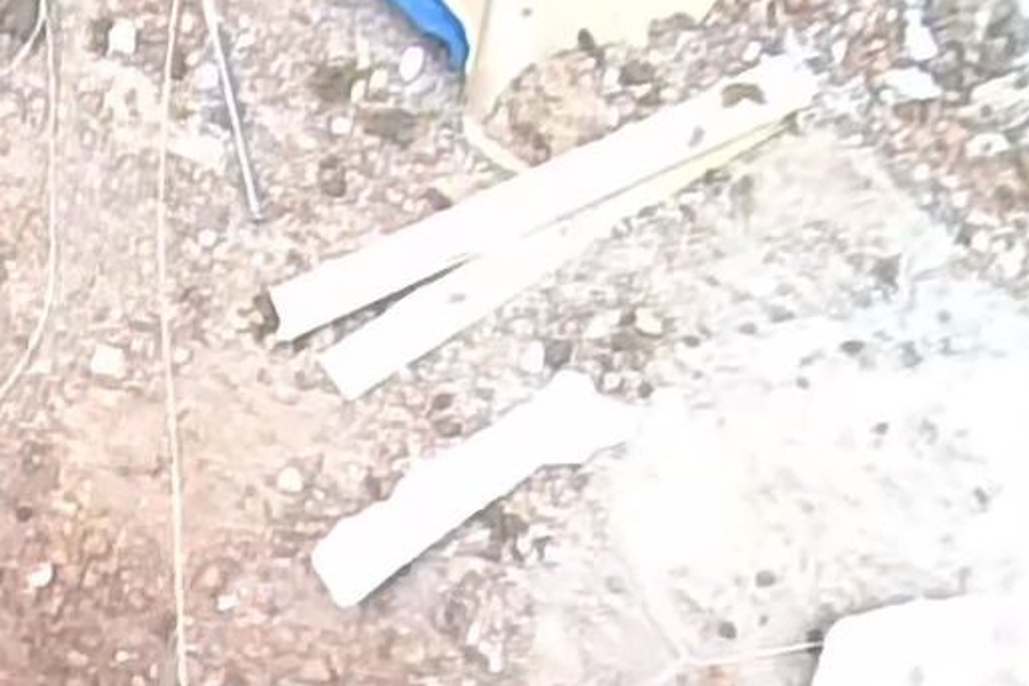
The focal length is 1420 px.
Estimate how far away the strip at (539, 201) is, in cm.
45.0
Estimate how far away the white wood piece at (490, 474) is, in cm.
44.9
